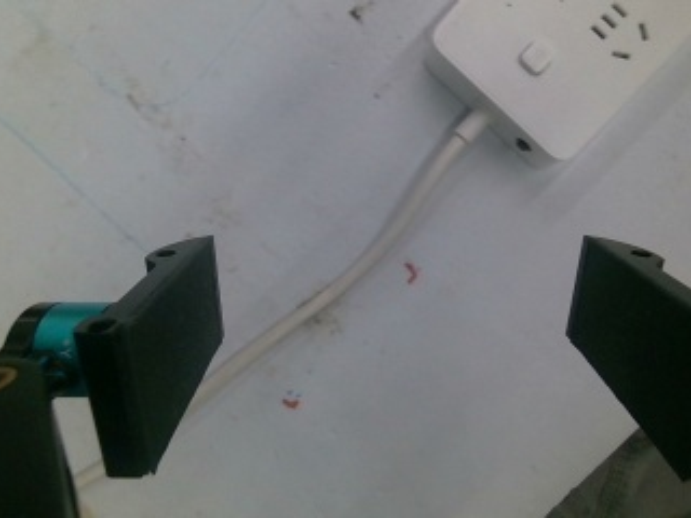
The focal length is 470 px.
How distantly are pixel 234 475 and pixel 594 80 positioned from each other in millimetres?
274

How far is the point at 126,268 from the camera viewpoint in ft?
0.850

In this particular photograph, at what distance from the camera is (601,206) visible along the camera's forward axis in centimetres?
24.2

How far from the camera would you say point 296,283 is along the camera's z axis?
253 millimetres

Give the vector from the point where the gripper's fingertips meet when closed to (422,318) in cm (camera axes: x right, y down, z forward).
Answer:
(2.9, 2.5, 13.8)

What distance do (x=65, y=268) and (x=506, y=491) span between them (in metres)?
0.273

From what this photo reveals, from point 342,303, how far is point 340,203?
0.053 meters

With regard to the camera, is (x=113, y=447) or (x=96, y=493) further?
(x=96, y=493)

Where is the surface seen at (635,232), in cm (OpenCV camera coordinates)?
(15.3, -1.4, 24.2)

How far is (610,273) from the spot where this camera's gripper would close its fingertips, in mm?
45

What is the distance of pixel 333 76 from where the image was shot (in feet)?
0.807

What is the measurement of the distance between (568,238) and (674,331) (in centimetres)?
18.2

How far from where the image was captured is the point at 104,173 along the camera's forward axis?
0.841 feet

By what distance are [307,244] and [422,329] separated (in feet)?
0.250

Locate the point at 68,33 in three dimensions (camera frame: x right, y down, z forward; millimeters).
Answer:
(-150, -122, 253)

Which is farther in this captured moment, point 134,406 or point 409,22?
point 409,22

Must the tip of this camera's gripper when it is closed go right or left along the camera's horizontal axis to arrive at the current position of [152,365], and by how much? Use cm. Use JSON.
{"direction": "left", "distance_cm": 4.4}

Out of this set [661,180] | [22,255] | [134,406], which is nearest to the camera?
[134,406]

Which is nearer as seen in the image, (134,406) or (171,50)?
(134,406)

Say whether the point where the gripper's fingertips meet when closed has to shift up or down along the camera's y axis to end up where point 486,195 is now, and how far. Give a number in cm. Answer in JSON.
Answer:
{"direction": "up", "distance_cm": 4.0}

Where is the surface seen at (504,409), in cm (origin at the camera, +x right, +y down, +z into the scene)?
(8.6, 8.1, 25.1)

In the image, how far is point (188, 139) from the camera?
25.2cm

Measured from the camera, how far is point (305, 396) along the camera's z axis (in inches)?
10.13

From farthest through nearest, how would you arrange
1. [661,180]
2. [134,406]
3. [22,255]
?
1. [22,255]
2. [661,180]
3. [134,406]

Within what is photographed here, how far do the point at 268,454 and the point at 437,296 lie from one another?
0.420 feet

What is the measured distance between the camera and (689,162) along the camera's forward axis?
239mm

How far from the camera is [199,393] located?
0.260 metres
